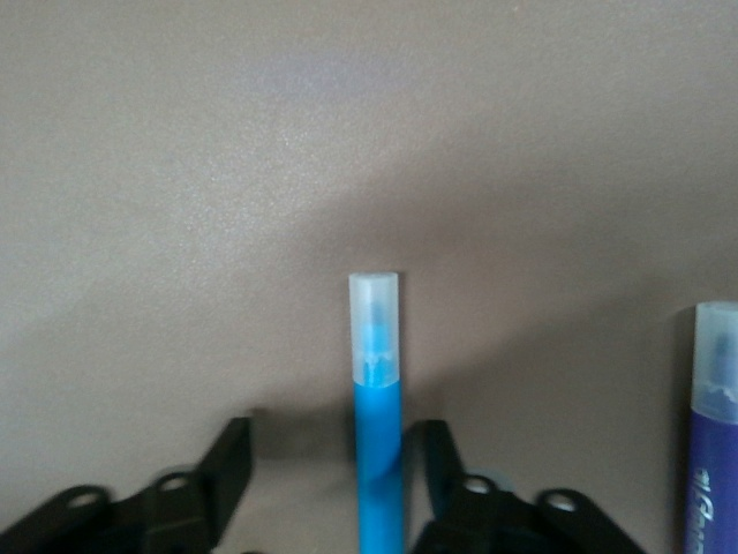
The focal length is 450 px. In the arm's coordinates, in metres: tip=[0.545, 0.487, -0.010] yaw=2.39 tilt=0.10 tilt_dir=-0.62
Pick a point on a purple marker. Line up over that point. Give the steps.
Purple marker: pixel (713, 441)
Spot straight below the gripper: (342, 441)
Gap right in the image ≈ 0.119 m
Gap up in the image ≈ 0.010 m
Image right, in the arm's axes = (cos(yaw), sin(yaw)) = (cos(2.39), sin(2.39)) = (-0.731, 0.683)
Image up, in the arm's axes = (-sin(yaw), cos(yaw)) = (-0.683, -0.731)
Move = gap right · image right + gap up · image up = 0.119 · (-0.731, 0.683) + 0.010 · (-0.683, -0.731) = (-0.094, 0.074) m
Target = tip + move = (0.545, 0.487) + (-0.094, 0.074) = (0.451, 0.561) m
Length of the move = √((-0.094)² + 0.074²) = 0.120 m
Already lined up (within 0.02 m)? 0.120 ≥ 0.02, so no
